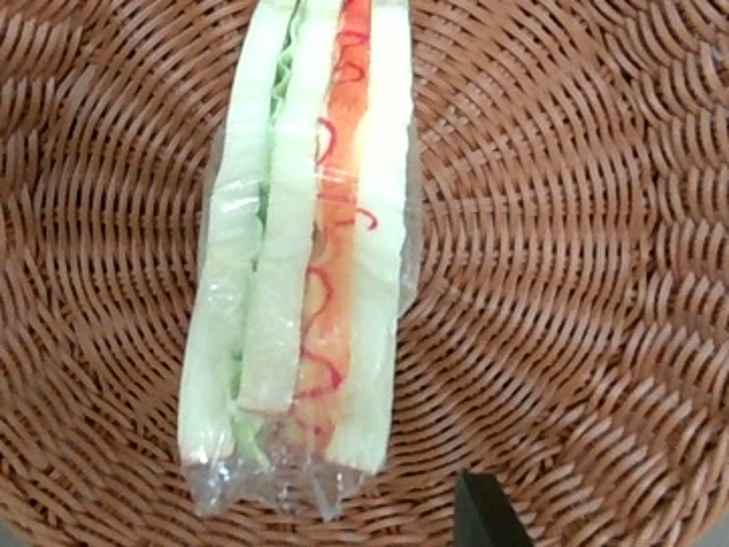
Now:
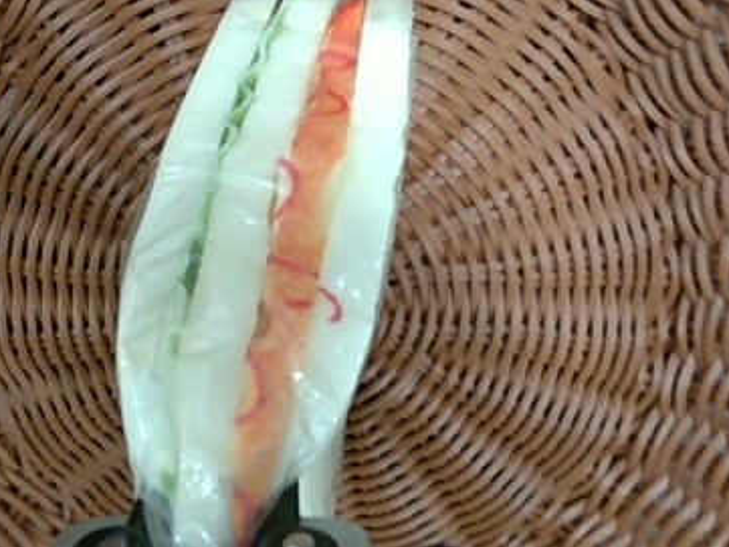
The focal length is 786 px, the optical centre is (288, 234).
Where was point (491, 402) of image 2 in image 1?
[500, 318]
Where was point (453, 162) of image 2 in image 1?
[460, 112]
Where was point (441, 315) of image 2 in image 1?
[455, 243]
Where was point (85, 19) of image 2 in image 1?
[151, 5]
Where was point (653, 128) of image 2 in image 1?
[628, 79]
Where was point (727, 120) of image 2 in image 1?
[687, 67]
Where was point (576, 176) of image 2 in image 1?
[564, 121]
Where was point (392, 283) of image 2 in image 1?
[413, 217]
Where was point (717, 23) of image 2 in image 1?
out of view
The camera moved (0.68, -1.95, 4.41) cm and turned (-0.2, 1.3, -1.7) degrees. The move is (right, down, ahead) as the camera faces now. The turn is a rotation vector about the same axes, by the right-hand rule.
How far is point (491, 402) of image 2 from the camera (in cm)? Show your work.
Same point in image 1: (500, 318)
Lens distortion: small
With the camera's turn undone = (500, 318) rotated by (0.2, -1.3, 1.7) degrees = (478, 321)
Parallax in y = 321 - 402 = -81 px
Pixels from centre = 321 - 234 = 87 px
Depth = (focal length × move down - pixels from centre × move ahead) / parallax = (786 × (-1.95) - 87 × 4.41) / (-81) = (-1532.7 - 383.67) / (-81) = -1916.37 / (-81) = 23.7 cm
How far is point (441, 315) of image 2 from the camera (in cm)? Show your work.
Same point in image 1: (455, 243)
Lens distortion: small
With the camera's turn undone = (455, 243) rotated by (0.2, -1.3, 1.7) degrees = (436, 245)
Parallax in y = 245 - 315 = -70 px
Pixels from centre = 245 - 234 = 11 px
Depth = (focal length × move down - pixels from centre × move ahead) / parallax = (786 × (-1.95) - 11 × 4.41) / (-70) = (-1532.7 - 48.51) / (-70) = -1581.21 / (-70) = 22.6 cm
